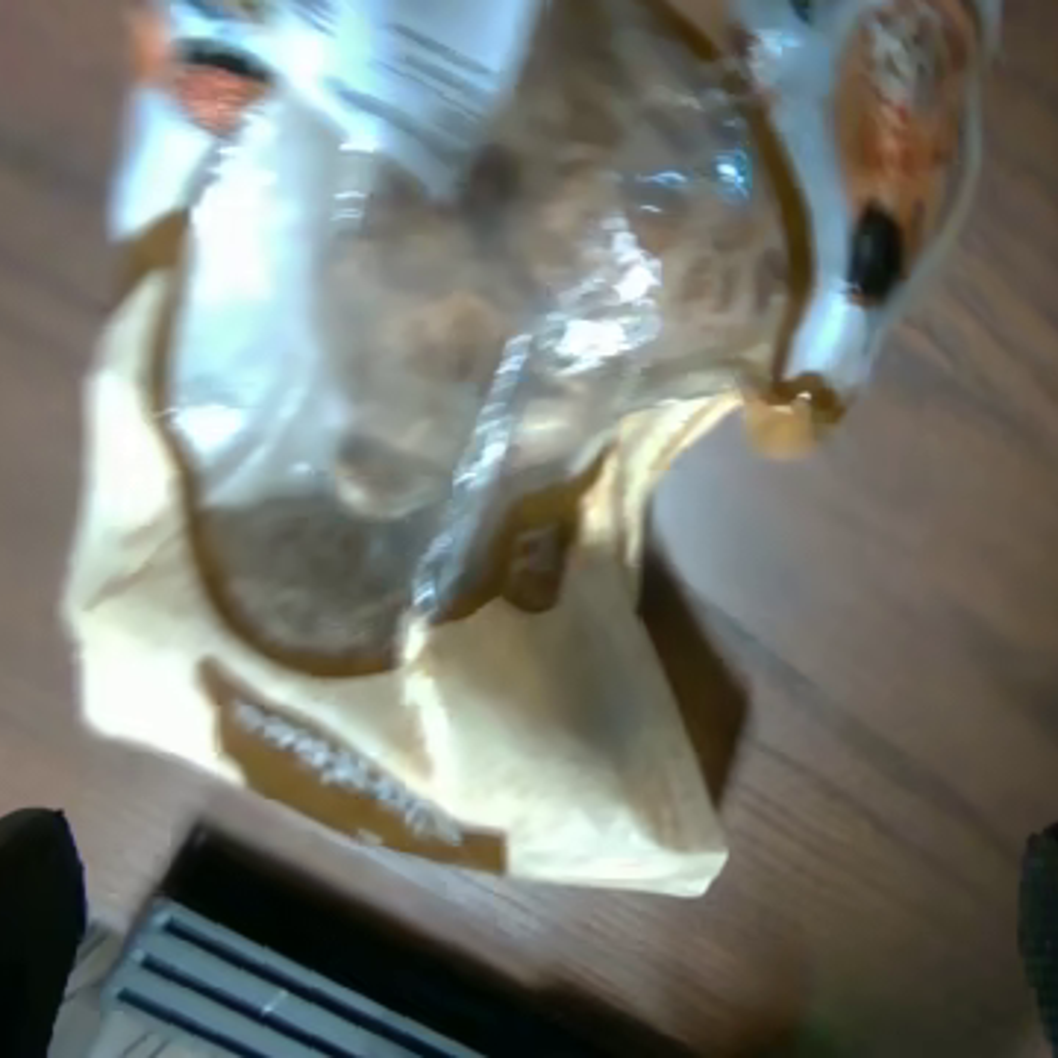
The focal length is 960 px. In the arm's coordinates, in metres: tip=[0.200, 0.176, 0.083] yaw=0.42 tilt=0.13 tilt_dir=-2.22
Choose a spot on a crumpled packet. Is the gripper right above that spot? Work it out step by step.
Crumpled packet: pixel (459, 530)
Where the gripper would land: (601, 501)
Offset right in the picture: about -0.020 m
Offset up in the picture: about 0.006 m, ignoring height (the point only appears below the landing spot because of the viewpoint)
Picture right, in the arm's axes = (cos(yaw), sin(yaw)) = (cos(0.42), sin(0.42)) = (0.913, 0.408)
Picture up, in the arm's axes = (-sin(yaw), cos(yaw)) = (-0.408, 0.913)
Move = offset right * picture right + offset up * picture up = -0.020 * (0.913, 0.408) + 0.006 * (-0.408, 0.913) = (-0.021, -0.003) m
Goal = tip + move = (0.200, 0.176) + (-0.021, -0.003) = (0.179, 0.173) m
Length of the move = sqrt((-0.021)^2 + (-0.003)^2) = 0.021 m
Lined up (within 0.02 m)? 0.021 >= 0.02, so no
